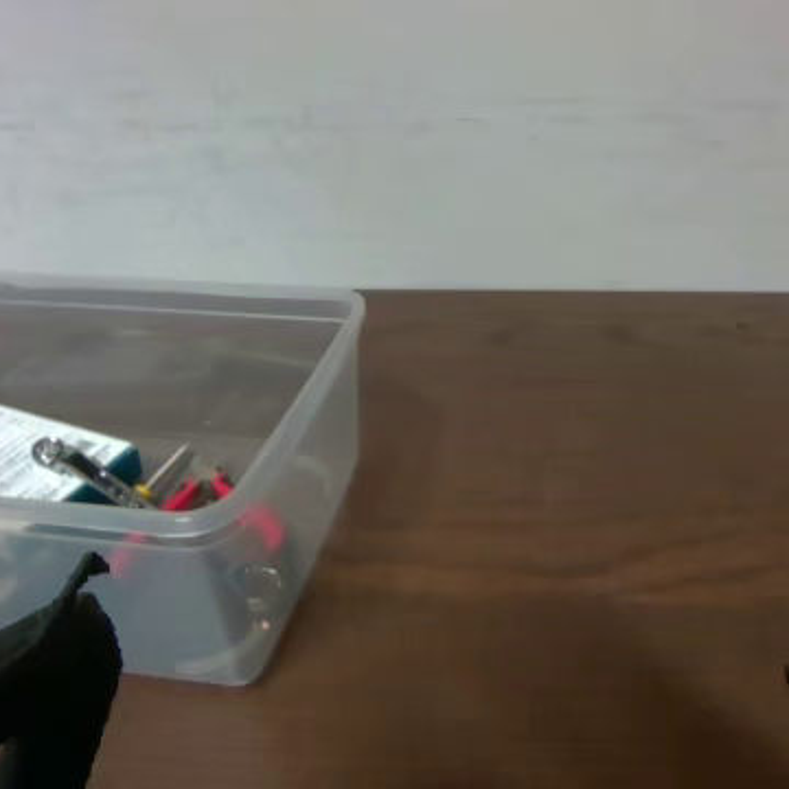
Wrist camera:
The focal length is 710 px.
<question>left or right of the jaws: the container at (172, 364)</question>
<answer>left</answer>
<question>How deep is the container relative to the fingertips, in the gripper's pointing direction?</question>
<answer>about 0.307 metres</answer>
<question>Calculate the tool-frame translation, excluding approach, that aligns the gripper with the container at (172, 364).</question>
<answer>0.162 metres left / 0.085 metres down</answer>
